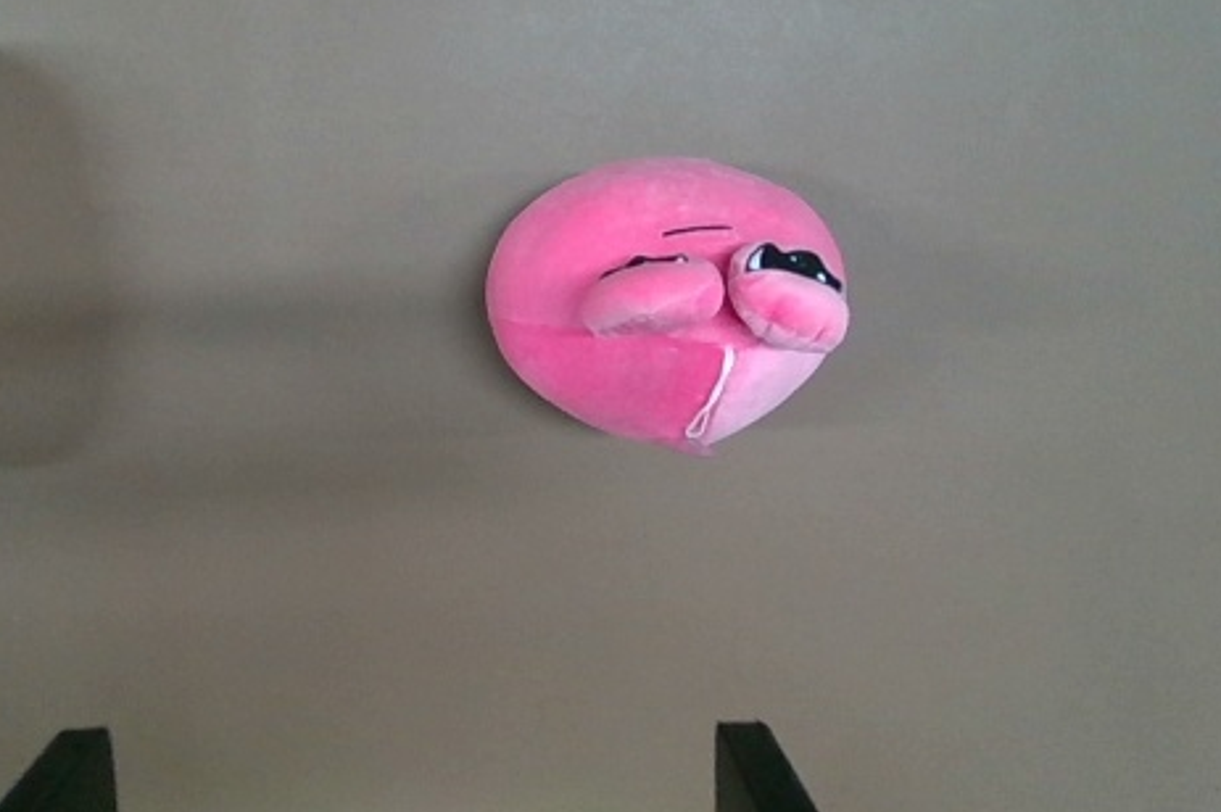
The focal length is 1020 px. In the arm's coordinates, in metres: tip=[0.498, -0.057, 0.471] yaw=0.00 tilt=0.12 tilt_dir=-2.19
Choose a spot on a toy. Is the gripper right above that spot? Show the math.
Toy: at (668, 291)
Spot straight below the gripper: (508, 327)
Error right in the picture ≈ 0.073 m
Error up in the picture ≈ 0.034 m
Picture right, in the arm's axes = (cos(yaw), sin(yaw)) = (cos(0.00), sin(0.00)) = (1.000, 0.000)
Picture up, in the arm's axes = (-sin(yaw), cos(yaw)) = (0.000, 1.000)
Move = error right × picture right + error up × picture up = 0.073 × (1.000, 0.000) + 0.034 × (0.000, 1.000) = (0.073, 0.034) m
Goal = tip + move = (0.498, -0.057) + (0.073, 0.034) = (0.571, -0.023) m
Distance to move = √(0.073² + 0.034²) = 0.081 m
Lined up (within 0.02 m)? 0.081 ≥ 0.02, so no
